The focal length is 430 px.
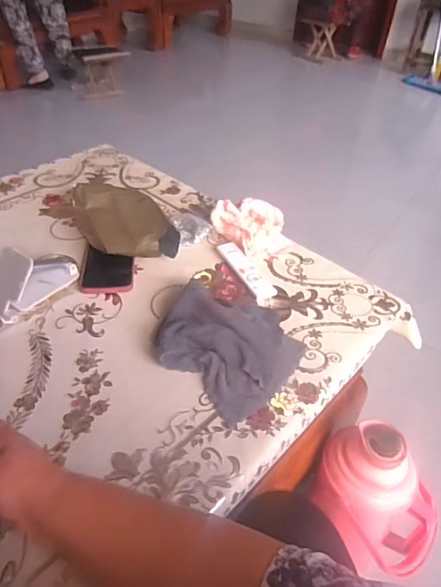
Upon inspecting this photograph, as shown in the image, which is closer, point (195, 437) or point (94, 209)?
point (195, 437)

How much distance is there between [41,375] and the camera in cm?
54.8

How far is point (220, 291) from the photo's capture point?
2.220ft

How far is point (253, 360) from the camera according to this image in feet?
1.830

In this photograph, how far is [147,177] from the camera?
3.100 ft

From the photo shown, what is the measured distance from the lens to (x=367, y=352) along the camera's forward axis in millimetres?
629

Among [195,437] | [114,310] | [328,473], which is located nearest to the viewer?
[195,437]

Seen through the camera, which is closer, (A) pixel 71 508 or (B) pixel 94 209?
(A) pixel 71 508

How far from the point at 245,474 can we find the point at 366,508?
328 millimetres

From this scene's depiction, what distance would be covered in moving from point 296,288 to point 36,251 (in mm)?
435

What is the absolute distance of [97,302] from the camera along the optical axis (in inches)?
25.55

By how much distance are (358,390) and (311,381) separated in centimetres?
30.8

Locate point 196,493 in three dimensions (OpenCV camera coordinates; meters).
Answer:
(-0.025, 0.208, 0.452)

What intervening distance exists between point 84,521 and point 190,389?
0.209 metres

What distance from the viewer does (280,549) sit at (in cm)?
31.9

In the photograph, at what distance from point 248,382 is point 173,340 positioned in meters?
0.111

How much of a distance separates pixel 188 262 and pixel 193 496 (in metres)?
0.375

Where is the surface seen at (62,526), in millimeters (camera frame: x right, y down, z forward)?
(-134, 197, 366)

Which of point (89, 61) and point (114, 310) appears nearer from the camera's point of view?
point (114, 310)

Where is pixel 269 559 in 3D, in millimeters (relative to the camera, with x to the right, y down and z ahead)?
(35, 190, 310)

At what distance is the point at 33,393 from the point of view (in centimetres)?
52.8

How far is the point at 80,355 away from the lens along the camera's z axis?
1.884 ft

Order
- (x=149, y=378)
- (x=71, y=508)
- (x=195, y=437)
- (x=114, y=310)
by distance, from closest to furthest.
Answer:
(x=71, y=508) → (x=195, y=437) → (x=149, y=378) → (x=114, y=310)
